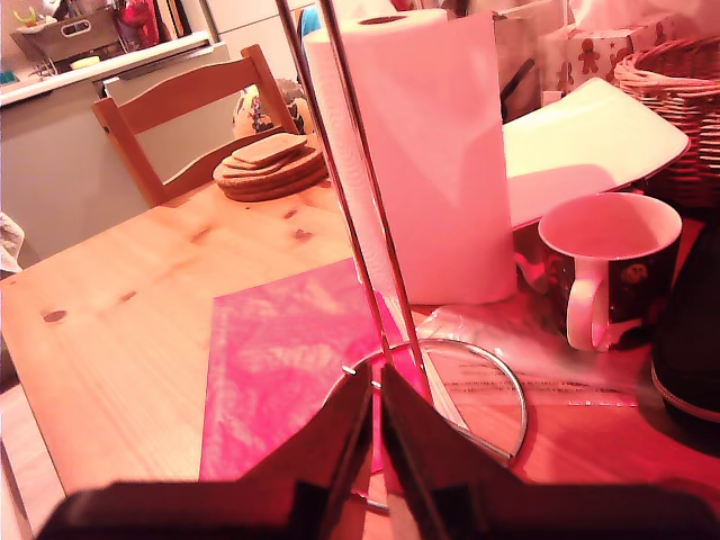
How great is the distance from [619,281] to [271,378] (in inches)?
10.08

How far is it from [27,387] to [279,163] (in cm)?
43.1

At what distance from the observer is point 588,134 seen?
436 millimetres

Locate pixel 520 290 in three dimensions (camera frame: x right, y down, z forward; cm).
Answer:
(12.6, 1.5, 41.9)

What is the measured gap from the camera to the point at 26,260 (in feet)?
5.949

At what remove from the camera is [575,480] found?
0.273 meters

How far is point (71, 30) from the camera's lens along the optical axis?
1.798 m

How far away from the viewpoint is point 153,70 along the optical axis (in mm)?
1852

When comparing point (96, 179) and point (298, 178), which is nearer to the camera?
point (298, 178)

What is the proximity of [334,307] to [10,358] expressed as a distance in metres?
0.354

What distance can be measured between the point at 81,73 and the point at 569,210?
1849mm

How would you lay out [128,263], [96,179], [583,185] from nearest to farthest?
[583,185] < [128,263] < [96,179]

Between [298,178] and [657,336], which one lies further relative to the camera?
[298,178]

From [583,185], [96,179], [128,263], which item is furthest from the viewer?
[96,179]

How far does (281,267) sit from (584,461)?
362mm

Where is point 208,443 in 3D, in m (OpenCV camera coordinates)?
(-0.110, 0.119, 0.356)

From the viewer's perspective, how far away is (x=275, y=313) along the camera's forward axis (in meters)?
0.477

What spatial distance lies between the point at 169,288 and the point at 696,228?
1.711 feet

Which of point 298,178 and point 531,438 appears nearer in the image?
point 531,438

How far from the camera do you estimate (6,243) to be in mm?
1759

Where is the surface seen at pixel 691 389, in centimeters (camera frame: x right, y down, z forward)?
(16.1, 5.8, 25.5)

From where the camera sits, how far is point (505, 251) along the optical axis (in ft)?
1.264

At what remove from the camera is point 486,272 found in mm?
395
